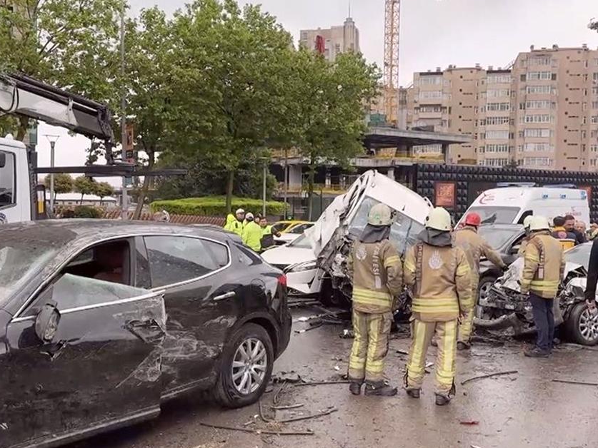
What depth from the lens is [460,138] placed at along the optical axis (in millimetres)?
66011

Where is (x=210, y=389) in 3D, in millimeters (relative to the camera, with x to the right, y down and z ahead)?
(-708, 1334, 5603)

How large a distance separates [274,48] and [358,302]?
74.9 ft

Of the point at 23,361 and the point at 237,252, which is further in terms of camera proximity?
the point at 237,252

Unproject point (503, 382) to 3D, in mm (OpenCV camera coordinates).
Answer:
(2066, 1602, 6871)

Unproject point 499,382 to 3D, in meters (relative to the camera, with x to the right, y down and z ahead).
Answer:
(2.03, 1.60, 6.87)

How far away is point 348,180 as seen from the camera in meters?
59.1

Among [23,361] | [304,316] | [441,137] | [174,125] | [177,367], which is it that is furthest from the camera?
[441,137]

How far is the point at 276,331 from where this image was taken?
6.17 m

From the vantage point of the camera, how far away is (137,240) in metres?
5.20

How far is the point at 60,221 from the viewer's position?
5395 mm

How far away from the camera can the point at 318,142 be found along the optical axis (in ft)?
104

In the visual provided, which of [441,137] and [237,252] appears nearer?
[237,252]

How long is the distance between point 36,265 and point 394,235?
20.7 feet

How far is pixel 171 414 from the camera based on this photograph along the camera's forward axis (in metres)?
5.76

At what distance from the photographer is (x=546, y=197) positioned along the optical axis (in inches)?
701

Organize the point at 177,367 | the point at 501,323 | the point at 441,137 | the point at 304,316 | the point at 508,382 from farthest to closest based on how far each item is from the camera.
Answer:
the point at 441,137 → the point at 304,316 → the point at 501,323 → the point at 508,382 → the point at 177,367

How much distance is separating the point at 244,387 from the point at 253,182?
119ft

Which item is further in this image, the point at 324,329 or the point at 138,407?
the point at 324,329

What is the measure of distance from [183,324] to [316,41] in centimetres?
5650

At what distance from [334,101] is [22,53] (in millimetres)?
16644

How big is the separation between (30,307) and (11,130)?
15.6 m

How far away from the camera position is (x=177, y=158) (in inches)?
1107
